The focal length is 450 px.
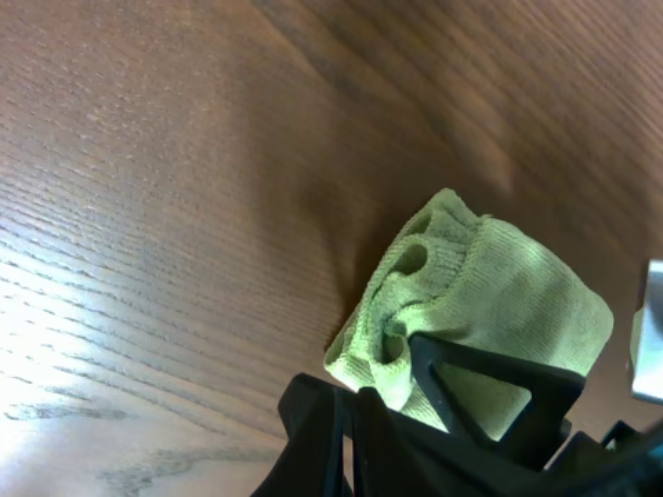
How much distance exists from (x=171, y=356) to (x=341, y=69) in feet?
0.52

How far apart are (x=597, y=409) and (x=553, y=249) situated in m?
0.13

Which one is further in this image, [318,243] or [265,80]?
[318,243]

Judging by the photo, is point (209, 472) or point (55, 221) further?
point (209, 472)

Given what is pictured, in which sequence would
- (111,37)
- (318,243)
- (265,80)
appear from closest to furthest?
(111,37) → (265,80) → (318,243)

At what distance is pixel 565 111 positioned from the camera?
10.39 inches

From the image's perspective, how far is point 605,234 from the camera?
290mm

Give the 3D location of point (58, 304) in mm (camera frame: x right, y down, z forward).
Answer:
(-116, 24, 192)

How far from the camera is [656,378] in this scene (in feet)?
0.39

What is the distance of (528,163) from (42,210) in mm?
249

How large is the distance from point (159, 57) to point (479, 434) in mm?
218

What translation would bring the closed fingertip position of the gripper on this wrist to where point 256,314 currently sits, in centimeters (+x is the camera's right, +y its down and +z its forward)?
(-3.8, -0.2, 12.6)

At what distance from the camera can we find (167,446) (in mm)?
216

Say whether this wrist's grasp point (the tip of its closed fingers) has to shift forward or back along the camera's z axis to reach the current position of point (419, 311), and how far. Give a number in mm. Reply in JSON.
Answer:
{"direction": "forward", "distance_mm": 111}

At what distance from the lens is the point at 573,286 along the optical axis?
22.4cm

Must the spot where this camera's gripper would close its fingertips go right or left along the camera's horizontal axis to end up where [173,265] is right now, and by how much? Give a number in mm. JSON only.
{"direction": "left", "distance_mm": 73}

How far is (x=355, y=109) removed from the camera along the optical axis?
22.1 centimetres

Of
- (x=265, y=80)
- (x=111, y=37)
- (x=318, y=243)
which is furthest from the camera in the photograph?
(x=318, y=243)

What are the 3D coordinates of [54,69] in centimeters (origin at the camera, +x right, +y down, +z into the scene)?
(-11.0, -7.1, 17.9)

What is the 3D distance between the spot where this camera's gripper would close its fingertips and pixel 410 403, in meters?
0.13

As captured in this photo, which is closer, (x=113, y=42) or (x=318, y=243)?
(x=113, y=42)

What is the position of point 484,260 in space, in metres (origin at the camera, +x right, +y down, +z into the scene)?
(0.069, 0.005, 0.201)

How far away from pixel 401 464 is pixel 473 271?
150 millimetres

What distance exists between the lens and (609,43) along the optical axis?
267 mm

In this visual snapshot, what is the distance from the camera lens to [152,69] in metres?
0.19

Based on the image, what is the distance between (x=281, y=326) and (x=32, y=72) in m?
0.15

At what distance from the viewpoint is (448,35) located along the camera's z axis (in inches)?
9.11
